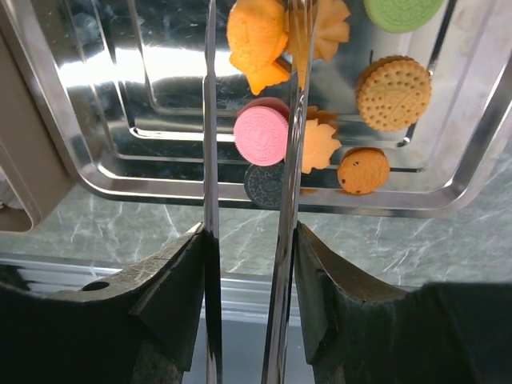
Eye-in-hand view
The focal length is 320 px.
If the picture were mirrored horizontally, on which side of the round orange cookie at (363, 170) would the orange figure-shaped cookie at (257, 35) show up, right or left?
right
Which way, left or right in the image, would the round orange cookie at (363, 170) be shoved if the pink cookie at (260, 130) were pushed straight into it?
right
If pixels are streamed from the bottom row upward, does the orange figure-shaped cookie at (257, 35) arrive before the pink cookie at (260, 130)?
no
